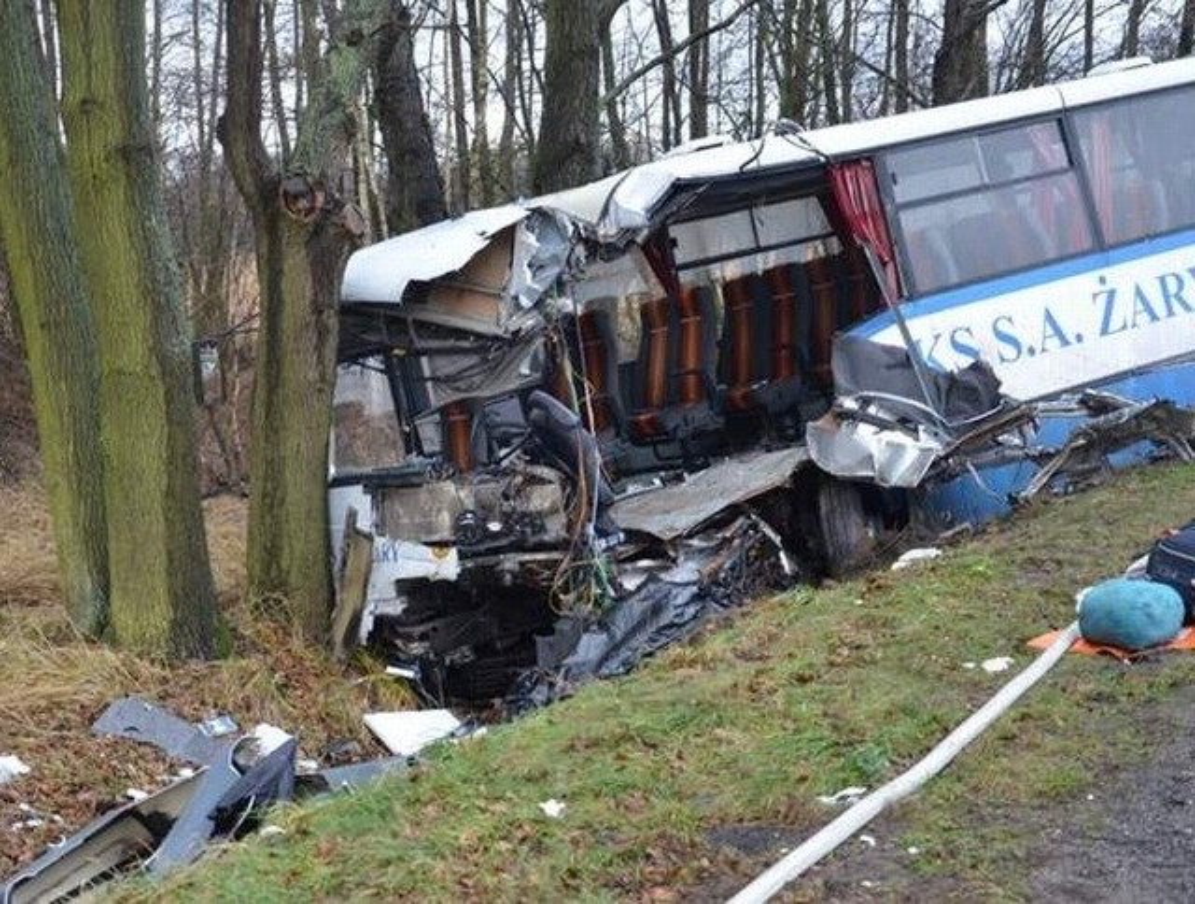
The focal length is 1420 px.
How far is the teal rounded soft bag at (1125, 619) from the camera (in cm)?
490.6
